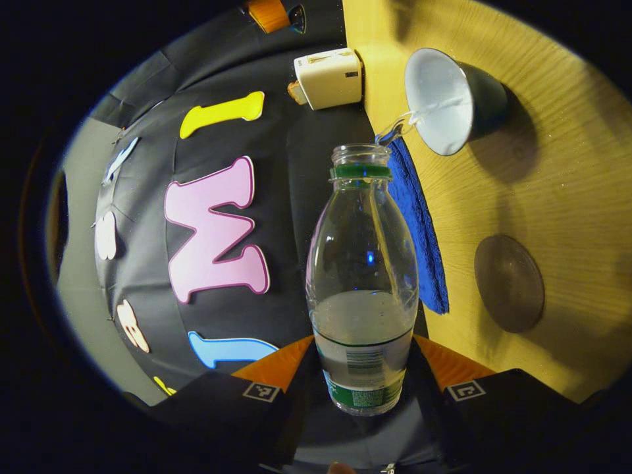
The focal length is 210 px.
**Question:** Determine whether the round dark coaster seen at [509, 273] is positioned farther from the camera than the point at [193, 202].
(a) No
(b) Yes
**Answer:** a

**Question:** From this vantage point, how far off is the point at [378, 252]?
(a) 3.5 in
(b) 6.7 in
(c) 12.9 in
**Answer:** a

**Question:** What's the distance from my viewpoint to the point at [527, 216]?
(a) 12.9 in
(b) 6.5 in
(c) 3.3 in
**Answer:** c

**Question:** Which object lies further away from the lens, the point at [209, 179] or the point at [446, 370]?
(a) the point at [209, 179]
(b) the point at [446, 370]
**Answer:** a

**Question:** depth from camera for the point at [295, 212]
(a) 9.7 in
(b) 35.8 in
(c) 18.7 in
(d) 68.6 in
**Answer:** c

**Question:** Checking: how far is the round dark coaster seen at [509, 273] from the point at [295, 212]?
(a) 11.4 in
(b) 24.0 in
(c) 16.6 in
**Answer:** c

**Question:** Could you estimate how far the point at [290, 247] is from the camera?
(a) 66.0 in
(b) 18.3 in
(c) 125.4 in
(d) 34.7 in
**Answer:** b

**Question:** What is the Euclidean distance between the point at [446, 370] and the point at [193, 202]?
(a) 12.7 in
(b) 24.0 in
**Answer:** b

